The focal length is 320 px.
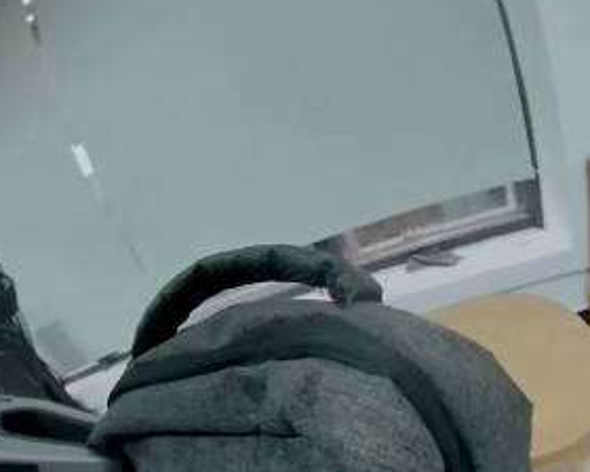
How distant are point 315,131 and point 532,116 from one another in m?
0.90

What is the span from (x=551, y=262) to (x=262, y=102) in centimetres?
138.5

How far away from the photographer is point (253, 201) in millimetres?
1553

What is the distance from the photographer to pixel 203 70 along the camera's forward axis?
1.42m

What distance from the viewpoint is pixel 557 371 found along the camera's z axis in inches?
18.00

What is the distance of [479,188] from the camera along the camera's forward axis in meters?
1.28

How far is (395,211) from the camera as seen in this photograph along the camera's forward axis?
1409 millimetres

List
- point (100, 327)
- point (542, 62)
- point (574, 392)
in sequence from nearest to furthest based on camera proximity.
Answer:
point (574, 392), point (542, 62), point (100, 327)

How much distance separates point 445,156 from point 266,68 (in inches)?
32.32

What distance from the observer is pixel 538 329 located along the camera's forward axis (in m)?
0.59

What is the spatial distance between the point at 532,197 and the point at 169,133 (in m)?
1.72

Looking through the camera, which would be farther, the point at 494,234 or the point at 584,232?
the point at 494,234

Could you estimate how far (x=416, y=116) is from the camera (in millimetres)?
1276

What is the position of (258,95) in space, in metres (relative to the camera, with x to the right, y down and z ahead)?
(-0.168, -0.584, 1.403)

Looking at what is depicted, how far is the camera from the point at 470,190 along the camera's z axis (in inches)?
50.96

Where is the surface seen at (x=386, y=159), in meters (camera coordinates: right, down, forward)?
(0.371, -0.337, 1.353)

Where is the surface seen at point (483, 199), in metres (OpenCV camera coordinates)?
(0.900, -0.226, 1.425)

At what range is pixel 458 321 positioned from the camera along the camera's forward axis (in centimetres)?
77.2

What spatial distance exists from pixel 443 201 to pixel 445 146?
238 millimetres

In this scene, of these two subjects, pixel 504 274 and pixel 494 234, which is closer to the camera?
pixel 504 274

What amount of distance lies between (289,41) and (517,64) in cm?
90.9

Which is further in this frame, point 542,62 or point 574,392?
point 542,62

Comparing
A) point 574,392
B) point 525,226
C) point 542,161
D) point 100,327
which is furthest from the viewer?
point 100,327
